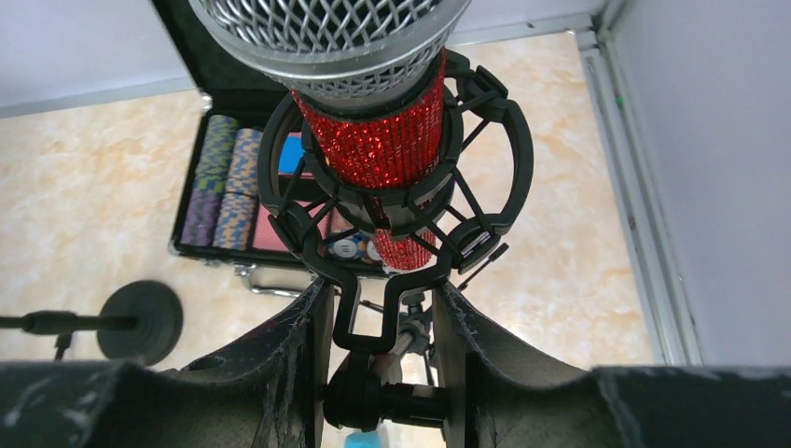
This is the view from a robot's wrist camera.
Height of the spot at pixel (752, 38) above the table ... 6.6 inches
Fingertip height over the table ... 13.6 inches
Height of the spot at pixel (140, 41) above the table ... 2.6 inches
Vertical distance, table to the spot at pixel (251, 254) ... 1.6 inches
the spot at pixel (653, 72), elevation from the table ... 1.3 inches
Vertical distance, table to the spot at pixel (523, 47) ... 0.0 inches
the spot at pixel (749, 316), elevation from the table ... 2.5 inches
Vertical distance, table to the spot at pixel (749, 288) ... 2.9 inches
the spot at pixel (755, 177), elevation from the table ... 4.8 inches
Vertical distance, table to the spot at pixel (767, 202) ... 4.9 inches
